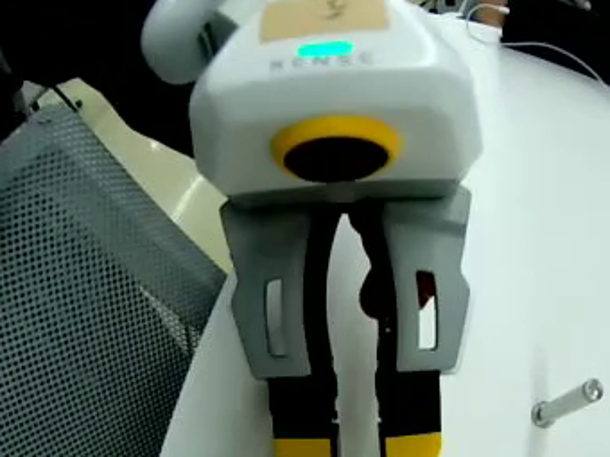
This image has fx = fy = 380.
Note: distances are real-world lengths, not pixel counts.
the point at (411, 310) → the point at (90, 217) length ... 18 centimeters
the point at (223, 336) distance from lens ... 23 centimeters
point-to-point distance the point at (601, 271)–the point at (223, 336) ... 29 centimeters
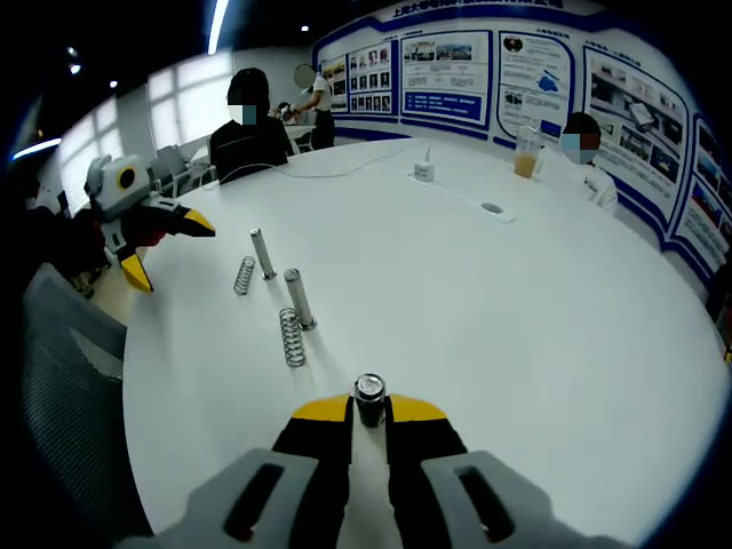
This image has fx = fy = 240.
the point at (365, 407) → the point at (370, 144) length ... 96 centimeters
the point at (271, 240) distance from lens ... 31 centimeters
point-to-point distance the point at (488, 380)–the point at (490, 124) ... 233 centimeters
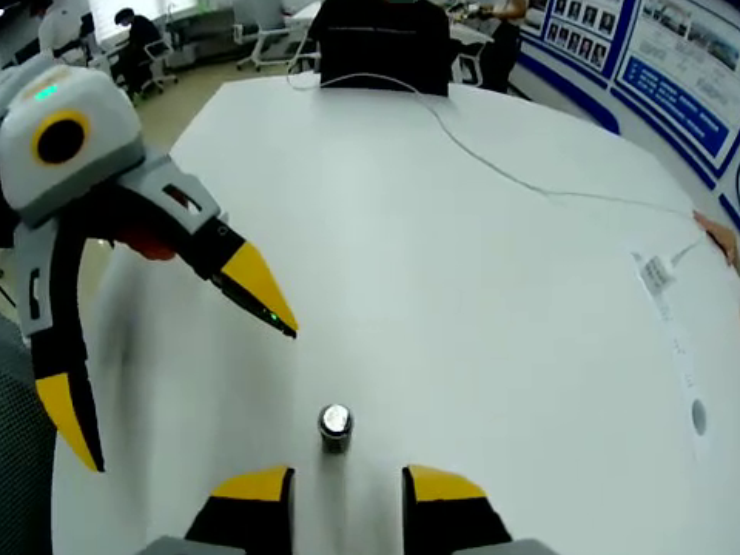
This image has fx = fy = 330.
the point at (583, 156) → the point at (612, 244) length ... 25 centimeters
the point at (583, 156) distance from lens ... 47 centimeters
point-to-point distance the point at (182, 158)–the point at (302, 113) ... 18 centimeters
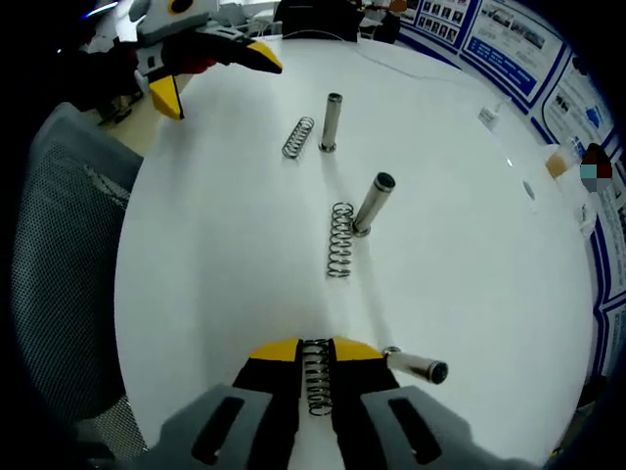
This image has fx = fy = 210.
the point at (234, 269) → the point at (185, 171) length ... 12 centimeters
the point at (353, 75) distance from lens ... 26 centimeters
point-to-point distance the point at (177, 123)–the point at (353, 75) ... 29 centimeters
